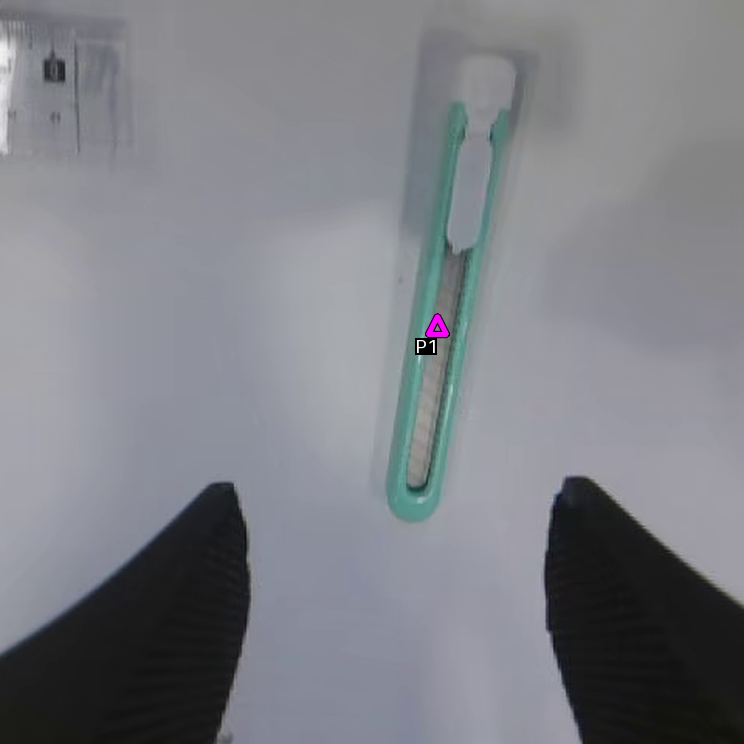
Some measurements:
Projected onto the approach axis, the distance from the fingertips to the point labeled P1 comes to 9.8 centimetres.
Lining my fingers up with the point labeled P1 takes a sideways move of 1.4 centimetres right.
